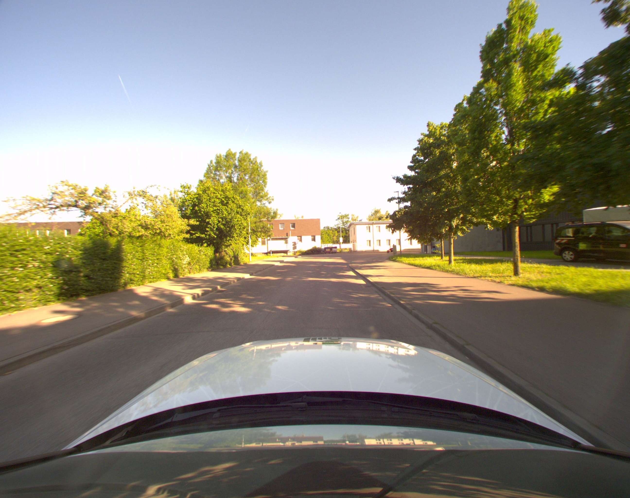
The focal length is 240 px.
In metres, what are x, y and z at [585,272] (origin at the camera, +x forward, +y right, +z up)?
(7.49, 8.47, -0.78)

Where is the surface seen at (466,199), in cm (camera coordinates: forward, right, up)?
(954, 594, 191)

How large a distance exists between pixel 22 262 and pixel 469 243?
31876 millimetres

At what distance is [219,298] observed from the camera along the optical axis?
782cm

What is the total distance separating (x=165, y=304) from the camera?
6.78 meters

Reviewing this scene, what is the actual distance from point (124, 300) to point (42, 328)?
265 cm

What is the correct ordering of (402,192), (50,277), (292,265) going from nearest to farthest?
(50,277) < (402,192) < (292,265)

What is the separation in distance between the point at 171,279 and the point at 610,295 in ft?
52.4

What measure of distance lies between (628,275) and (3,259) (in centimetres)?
1626

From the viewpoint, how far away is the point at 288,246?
165ft

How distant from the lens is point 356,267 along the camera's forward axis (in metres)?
16.1

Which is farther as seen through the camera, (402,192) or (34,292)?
(402,192)

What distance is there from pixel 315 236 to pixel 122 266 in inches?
1656

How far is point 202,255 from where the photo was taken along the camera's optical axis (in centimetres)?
1634

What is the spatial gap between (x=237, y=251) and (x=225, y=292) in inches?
570

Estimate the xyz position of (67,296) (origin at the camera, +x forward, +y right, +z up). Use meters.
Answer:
(7.58, -8.09, -1.56)

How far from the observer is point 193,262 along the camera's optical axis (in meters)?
15.1

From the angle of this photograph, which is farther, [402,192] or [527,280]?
[402,192]

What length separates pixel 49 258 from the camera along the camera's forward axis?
6.90 meters

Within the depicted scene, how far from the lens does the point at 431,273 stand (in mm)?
10833

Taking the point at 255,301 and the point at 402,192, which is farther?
the point at 402,192

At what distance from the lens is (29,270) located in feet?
21.4

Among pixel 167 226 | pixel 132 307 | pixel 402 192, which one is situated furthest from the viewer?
pixel 402 192
